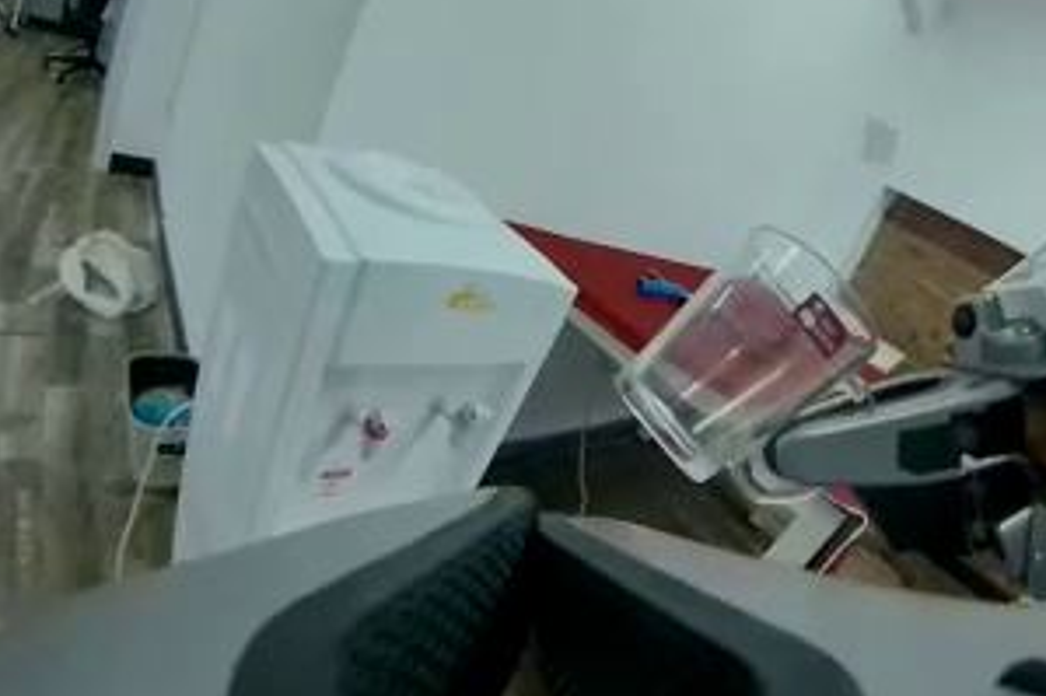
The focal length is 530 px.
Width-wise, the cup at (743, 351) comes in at 6.9 cm.
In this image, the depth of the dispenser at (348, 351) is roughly 41.8 cm.
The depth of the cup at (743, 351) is 21.9 cm.
